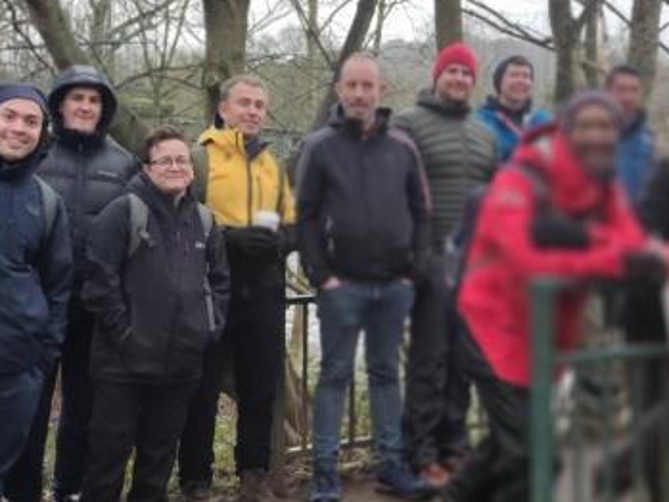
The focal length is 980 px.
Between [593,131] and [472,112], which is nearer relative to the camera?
[593,131]

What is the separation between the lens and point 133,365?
3830 mm

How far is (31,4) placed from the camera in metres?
5.52

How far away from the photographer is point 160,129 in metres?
3.94

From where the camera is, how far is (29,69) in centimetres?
1008

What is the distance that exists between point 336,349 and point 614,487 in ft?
5.19

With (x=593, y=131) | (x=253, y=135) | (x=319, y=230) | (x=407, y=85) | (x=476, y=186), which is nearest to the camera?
(x=593, y=131)

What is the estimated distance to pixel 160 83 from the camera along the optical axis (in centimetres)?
909

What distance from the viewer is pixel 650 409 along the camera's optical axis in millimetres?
2276

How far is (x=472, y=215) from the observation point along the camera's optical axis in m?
2.48

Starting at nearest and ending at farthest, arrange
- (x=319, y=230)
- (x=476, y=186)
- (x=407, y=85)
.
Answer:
1. (x=476, y=186)
2. (x=319, y=230)
3. (x=407, y=85)

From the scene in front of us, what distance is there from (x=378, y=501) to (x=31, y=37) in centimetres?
645

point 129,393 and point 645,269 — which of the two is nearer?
point 645,269

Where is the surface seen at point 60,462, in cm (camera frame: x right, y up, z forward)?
(-127, -98, 459)

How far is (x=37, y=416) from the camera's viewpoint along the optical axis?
14.4 feet

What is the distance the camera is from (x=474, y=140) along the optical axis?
117 inches

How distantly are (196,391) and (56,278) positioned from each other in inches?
37.0

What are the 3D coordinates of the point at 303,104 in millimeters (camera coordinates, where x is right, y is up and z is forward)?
(-353, 1694, 11147)

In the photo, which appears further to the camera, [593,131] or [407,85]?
[407,85]

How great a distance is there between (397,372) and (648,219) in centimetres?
146

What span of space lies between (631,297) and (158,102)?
757cm

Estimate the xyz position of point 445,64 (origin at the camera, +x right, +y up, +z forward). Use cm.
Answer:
(36, 60, 309)

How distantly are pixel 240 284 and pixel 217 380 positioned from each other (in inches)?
18.3
